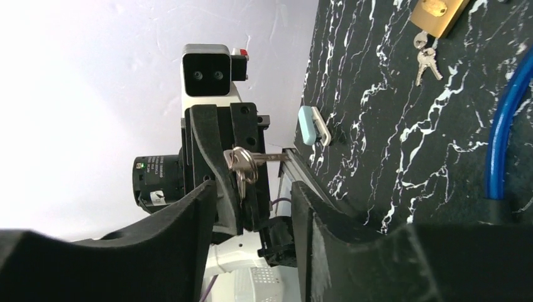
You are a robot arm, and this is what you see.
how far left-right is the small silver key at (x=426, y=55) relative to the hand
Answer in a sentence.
To be in line with the small silver key at (x=426, y=55), the fingertips should slide 0.201 meters to the right.
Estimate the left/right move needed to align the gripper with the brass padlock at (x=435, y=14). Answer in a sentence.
Measured sideways from the fingers, the position of the brass padlock at (x=435, y=14) is 0.196 meters to the right.
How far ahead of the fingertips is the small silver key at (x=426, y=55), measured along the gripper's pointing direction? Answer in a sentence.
The fingertips would draw level with the small silver key at (x=426, y=55) after a forward move of 0.213 meters.
